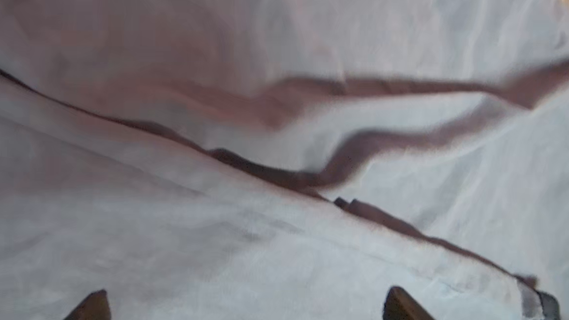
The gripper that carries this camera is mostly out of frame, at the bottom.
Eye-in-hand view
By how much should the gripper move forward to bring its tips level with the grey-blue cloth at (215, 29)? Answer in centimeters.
The grey-blue cloth at (215, 29) is 9.9cm ahead.
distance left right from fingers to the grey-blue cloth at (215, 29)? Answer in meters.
I'd say 0.013m left.
